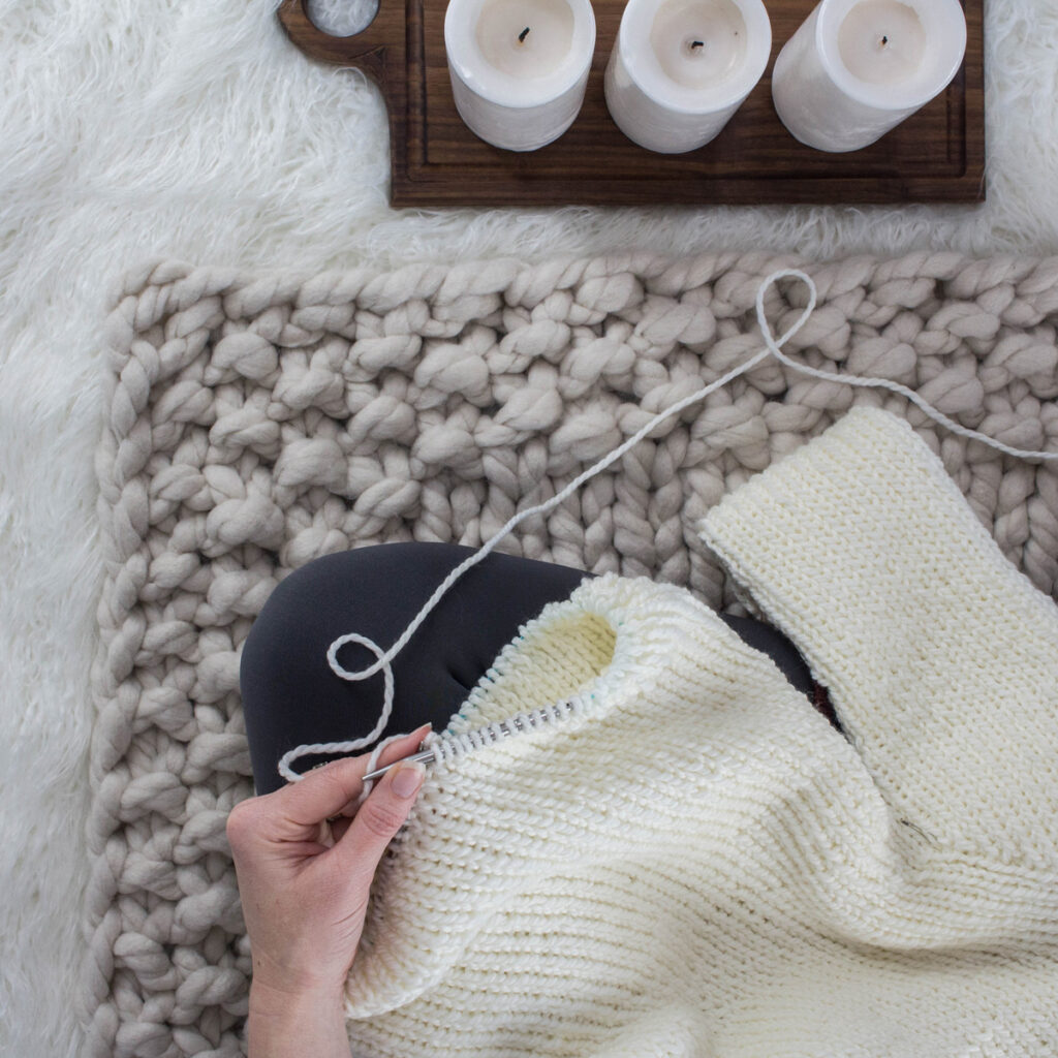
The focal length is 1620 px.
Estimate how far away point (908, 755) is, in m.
0.920
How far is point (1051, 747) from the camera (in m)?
0.903
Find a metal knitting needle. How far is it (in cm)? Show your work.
Position in the image: (431, 755)
Opposite edges: (363, 779), (566, 703)
Apparent size = sqrt((566 - 363)**2 + (779 - 703)**2) = 217 px
Real size ~ 11.5 cm
Distance from the camera = focal length * real size / apparent size = 1620 * 11.5 / 217 = 85.9 cm
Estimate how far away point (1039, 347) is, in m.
1.001
